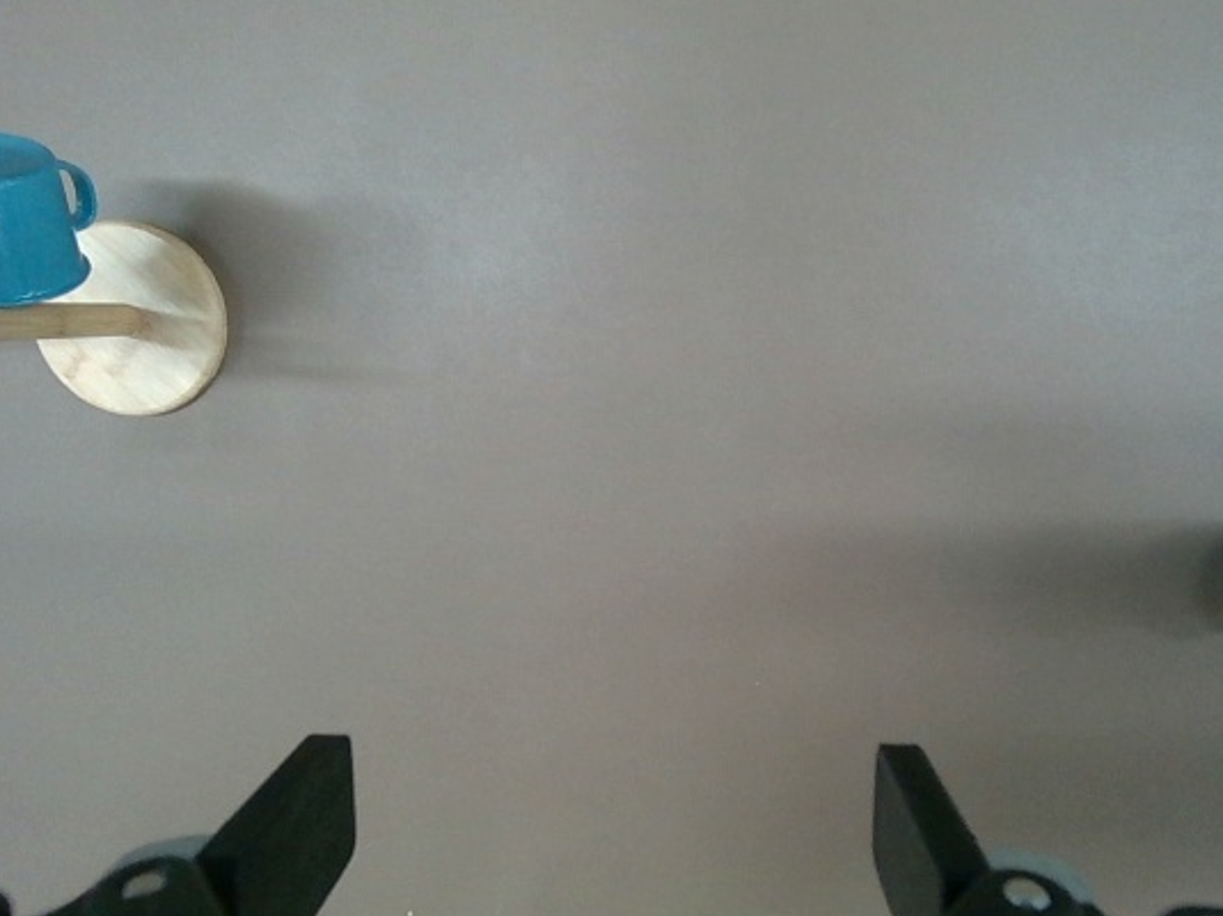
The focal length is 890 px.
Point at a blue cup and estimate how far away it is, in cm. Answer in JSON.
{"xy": [5, 214], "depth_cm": 45.1}
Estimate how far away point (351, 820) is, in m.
0.157
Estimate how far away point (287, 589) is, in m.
0.640
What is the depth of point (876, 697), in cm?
64.1
